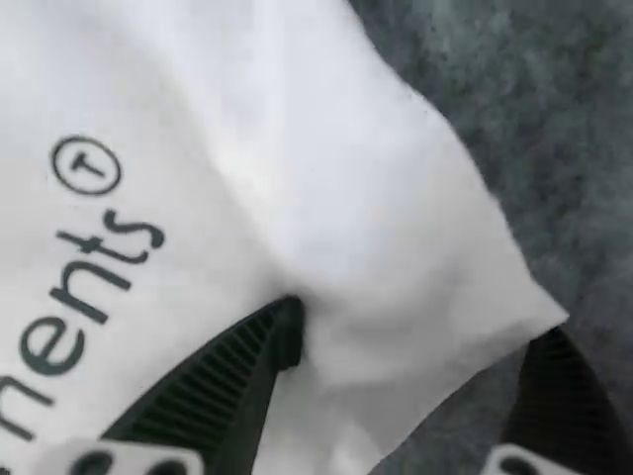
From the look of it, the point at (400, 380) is 0.13 m from the camera.
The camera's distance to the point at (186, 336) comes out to 0.12 m.
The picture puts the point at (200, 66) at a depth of 0.11 m.
